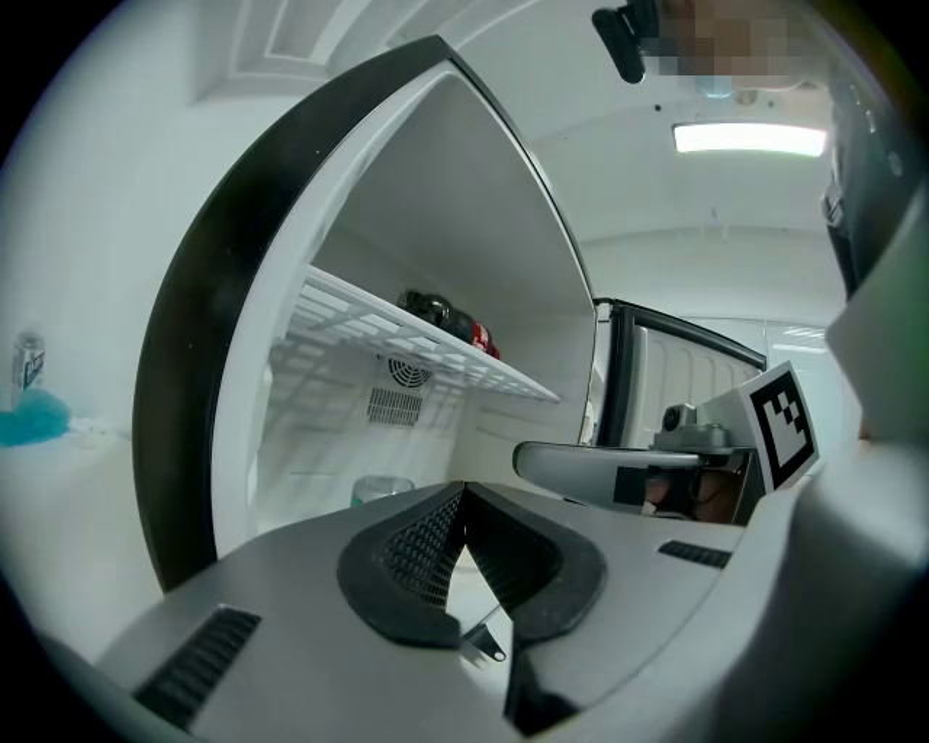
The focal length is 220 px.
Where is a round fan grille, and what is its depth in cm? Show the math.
Position in the image: (411, 378)
Edges: (389, 369), (425, 382)
Span in the image = √((425 - 389)² + (382 - 369)²) = 38 px
Physical span ≈ 5.6 cm
Distance from the camera = focal length · physical span / span in the image = 220 · 5.6 / 38 = 32.4 cm
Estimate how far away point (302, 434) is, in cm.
21.3
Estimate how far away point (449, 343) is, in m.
0.14
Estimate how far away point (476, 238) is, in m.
0.23
